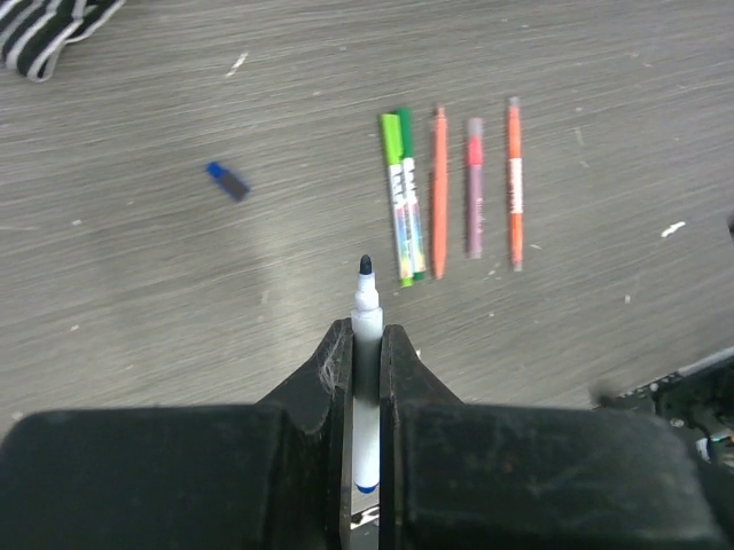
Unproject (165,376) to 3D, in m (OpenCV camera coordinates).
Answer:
(-0.148, 0.073, 0.328)

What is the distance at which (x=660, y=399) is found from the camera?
46.5 centimetres

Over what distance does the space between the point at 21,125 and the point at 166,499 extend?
1.170 feet

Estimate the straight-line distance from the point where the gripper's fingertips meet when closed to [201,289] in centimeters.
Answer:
21.9

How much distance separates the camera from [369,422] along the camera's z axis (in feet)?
0.410

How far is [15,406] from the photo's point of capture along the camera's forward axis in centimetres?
30.1

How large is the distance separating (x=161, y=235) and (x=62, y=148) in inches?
3.30

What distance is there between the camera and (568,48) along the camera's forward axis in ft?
1.351

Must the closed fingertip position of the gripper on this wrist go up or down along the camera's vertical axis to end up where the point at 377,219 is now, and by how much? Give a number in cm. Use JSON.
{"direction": "up", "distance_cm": 6.4}

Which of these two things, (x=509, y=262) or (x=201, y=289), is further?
(x=509, y=262)

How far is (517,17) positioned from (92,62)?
1.129 ft

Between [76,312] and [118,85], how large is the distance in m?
0.160

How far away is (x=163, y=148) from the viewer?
318 millimetres

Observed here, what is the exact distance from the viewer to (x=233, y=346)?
1.119ft

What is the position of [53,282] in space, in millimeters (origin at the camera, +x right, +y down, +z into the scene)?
(-215, 4, 303)

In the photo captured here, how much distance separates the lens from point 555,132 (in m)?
0.414

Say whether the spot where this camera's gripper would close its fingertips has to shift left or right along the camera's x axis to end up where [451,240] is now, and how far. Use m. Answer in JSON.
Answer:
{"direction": "right", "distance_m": 0.074}

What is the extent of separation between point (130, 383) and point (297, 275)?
143mm

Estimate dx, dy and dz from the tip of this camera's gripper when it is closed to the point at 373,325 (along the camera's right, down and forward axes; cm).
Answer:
(0.4, -0.4, -2.7)

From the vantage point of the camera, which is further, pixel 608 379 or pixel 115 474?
pixel 608 379

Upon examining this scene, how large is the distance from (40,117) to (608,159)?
47.2 cm

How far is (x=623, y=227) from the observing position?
0.444m

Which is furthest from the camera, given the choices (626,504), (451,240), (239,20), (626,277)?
(626,277)

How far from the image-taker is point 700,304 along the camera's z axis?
48.2cm

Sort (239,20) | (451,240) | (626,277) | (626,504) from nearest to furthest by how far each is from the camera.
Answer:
1. (626,504)
2. (239,20)
3. (451,240)
4. (626,277)

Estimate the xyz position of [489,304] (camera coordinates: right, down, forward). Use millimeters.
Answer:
(109, 24, 404)
